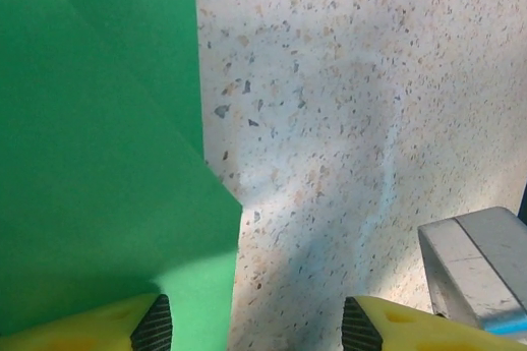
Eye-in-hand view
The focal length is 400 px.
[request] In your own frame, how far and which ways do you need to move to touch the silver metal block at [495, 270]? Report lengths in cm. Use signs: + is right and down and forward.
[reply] 5.3, -1.3, 0.1
